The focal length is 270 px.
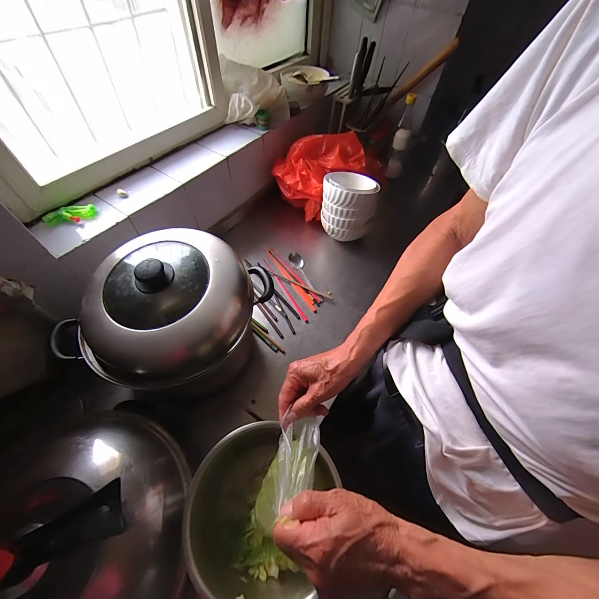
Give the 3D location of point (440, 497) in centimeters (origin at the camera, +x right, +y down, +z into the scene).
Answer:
(18.1, 25.4, 34.6)

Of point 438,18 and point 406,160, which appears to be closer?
point 406,160

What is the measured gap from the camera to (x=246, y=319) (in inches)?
19.72

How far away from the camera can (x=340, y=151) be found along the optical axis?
0.832 metres

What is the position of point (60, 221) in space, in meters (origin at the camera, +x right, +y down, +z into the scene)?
(-0.480, -0.158, 0.542)

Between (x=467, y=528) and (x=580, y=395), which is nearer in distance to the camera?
(x=580, y=395)

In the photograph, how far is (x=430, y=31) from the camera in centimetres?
113.2

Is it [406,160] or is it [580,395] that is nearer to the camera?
[580,395]

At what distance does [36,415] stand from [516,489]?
30.11 inches

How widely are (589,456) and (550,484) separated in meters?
0.097

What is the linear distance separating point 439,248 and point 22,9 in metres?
1.286

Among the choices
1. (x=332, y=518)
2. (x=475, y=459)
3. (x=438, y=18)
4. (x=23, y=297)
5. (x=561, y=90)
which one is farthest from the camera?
(x=438, y=18)

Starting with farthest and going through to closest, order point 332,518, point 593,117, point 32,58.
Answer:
point 32,58 → point 332,518 → point 593,117

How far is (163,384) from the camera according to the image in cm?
42.5

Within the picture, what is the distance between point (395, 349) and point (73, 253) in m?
0.608

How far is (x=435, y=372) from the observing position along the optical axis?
1.113 feet

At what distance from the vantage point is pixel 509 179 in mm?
235

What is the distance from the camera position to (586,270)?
0.522ft

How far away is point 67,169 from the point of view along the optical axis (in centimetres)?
116.3

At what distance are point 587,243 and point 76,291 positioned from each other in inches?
28.42

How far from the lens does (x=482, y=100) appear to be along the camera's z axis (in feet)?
0.888

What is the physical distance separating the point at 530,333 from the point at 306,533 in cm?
26.2

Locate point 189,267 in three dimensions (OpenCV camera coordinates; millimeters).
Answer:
(-182, -53, 445)
